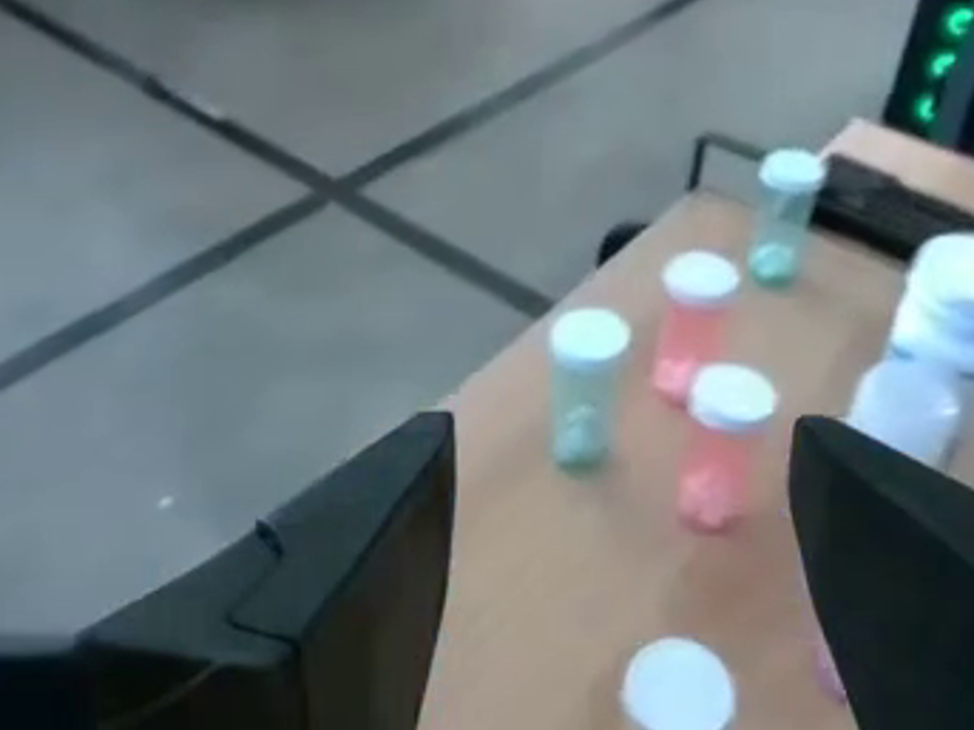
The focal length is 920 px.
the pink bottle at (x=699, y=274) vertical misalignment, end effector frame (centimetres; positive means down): 5.4
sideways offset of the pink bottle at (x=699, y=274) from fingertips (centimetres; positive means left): -4.3
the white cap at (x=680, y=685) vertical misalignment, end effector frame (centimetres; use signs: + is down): 10.9
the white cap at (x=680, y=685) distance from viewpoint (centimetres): 22.3
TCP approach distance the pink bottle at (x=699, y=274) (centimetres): 23.7
